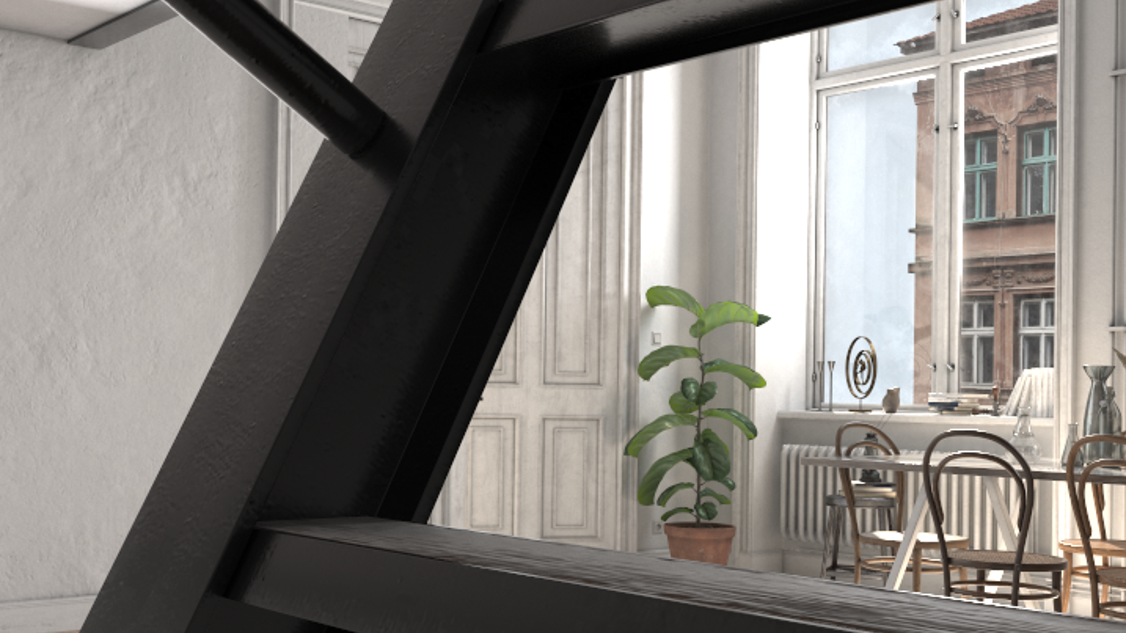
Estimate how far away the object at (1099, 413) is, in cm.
538.6
